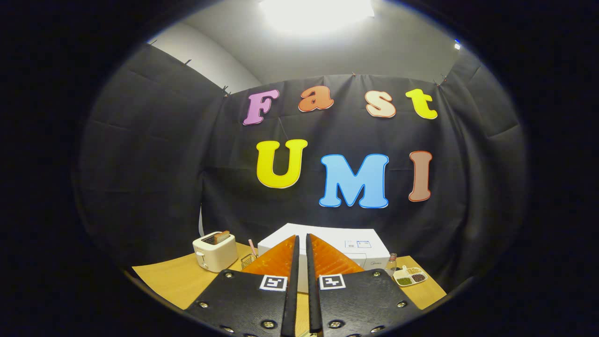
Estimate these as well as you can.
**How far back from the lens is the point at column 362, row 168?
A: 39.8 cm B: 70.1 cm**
B

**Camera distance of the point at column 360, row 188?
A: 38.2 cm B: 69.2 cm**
B

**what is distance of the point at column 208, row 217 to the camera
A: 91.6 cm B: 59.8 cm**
A

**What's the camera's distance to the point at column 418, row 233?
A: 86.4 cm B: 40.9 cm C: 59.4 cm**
C

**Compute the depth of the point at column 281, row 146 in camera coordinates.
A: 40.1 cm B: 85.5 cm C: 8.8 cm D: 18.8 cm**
B

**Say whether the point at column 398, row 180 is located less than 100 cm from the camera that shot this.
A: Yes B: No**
A

